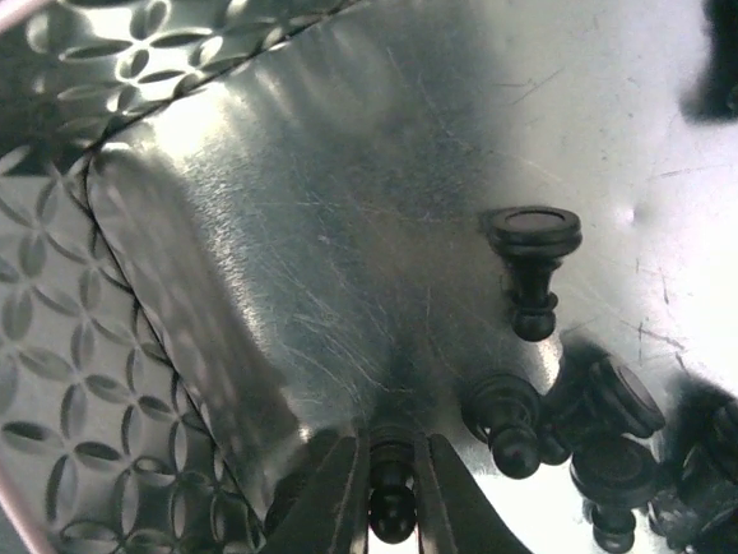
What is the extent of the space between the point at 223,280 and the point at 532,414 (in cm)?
6.8

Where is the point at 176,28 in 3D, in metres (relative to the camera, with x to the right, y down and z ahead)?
(-0.028, -0.036, 0.072)

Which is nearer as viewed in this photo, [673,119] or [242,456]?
[673,119]

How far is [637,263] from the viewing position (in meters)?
0.094

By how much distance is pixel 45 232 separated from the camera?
0.294 feet

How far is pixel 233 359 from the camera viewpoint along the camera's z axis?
0.107m

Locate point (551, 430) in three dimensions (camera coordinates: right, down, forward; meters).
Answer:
(0.037, 0.031, 0.099)

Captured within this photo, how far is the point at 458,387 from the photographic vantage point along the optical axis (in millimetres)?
103

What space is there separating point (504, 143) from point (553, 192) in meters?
0.013

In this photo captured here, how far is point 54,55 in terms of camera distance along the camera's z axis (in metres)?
0.064

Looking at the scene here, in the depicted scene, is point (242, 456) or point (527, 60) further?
point (242, 456)

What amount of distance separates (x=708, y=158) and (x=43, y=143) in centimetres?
11.8

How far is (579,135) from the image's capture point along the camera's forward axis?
0.301ft

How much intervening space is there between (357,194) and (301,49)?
1.13 inches

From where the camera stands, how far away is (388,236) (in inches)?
3.89

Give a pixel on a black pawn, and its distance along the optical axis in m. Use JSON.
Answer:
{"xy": [391, 506], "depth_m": 0.087}

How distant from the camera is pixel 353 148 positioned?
0.096m
